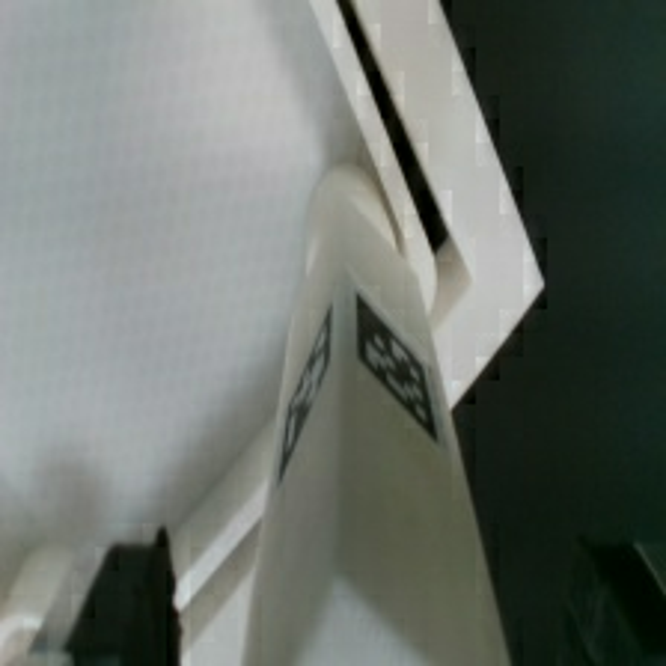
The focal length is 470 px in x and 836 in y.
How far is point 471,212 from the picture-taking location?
16.9 cm

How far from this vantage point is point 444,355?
0.18 meters

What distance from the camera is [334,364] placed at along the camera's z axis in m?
0.09

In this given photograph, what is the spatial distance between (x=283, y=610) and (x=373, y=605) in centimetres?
1.8

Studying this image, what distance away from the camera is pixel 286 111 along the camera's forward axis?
0.592 feet

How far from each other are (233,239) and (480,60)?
10.6cm

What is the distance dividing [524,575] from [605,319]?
86mm

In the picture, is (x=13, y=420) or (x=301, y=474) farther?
(x=13, y=420)

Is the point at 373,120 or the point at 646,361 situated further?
the point at 646,361

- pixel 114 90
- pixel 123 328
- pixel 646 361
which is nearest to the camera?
pixel 114 90

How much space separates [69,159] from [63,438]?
70 mm

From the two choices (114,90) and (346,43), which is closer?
(346,43)

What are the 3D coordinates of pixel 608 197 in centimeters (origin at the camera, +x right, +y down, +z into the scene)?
(11.7, -3.2, 20.5)

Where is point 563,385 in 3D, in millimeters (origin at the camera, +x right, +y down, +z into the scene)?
(108, 15, 225)

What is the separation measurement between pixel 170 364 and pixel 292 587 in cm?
14.6

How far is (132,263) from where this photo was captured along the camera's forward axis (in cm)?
18.9

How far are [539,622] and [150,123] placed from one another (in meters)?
0.24

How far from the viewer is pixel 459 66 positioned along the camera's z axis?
0.16 metres

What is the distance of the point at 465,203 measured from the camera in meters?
0.17

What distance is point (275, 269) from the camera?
0.639ft

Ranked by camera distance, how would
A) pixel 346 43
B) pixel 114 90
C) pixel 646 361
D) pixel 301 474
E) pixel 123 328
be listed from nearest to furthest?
1. pixel 301 474
2. pixel 346 43
3. pixel 114 90
4. pixel 123 328
5. pixel 646 361

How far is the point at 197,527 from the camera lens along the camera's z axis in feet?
0.68

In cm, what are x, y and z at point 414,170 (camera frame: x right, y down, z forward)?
(3.1, -3.6, 18.9)
